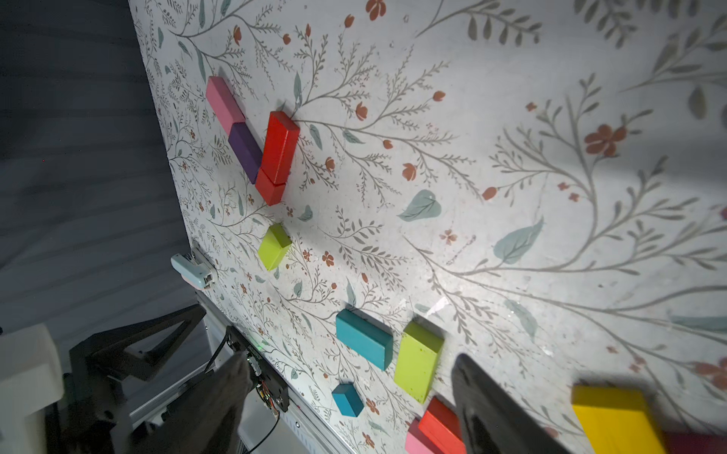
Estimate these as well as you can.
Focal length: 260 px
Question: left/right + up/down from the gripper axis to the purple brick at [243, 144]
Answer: left 0.123 metres, up 0.034 metres

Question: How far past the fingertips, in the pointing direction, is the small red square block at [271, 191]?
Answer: 0.195 metres

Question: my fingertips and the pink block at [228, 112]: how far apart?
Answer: 0.286 metres

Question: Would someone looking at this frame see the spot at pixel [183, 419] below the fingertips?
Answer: yes

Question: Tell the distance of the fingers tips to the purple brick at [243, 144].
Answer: 0.259 metres

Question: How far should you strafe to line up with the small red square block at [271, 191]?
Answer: left 0.089 metres

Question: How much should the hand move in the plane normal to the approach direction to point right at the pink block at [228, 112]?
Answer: left 0.140 metres, up 0.063 metres

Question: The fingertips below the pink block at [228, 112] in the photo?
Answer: yes

